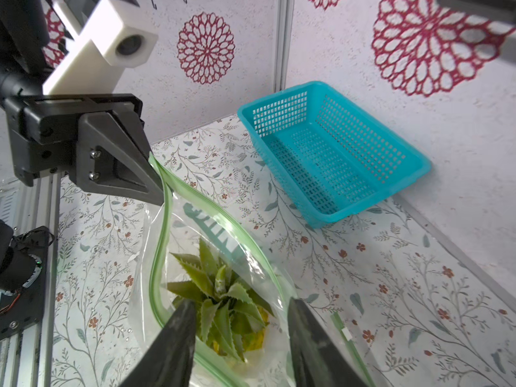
Q: Measure how far the green zip strip at column 174, row 184 is from the gripper's fingertips.
A: 11.3 cm
